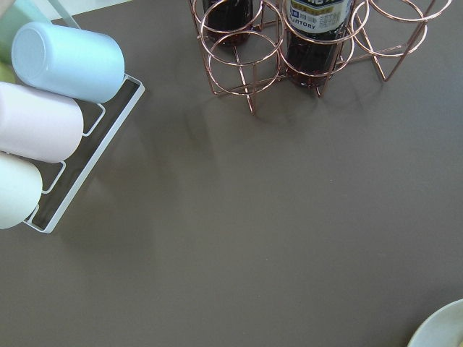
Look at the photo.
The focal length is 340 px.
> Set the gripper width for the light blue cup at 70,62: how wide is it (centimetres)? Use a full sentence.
The light blue cup at 70,62 is roughly 6.6 cm across.
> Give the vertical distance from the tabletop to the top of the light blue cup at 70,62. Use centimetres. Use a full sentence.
The top of the light blue cup at 70,62 is 15.9 cm above the tabletop.
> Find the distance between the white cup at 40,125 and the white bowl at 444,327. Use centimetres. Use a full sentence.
Going straight from the white cup at 40,125 to the white bowl at 444,327 covers 45.0 cm.
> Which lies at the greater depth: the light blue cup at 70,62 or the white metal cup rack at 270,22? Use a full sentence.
Depth comparison of the light blue cup at 70,62 and the white metal cup rack at 270,22: the farther is the white metal cup rack.
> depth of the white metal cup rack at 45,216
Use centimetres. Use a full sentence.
The white metal cup rack at 45,216 lies at roughly 42.0 cm from the camera.
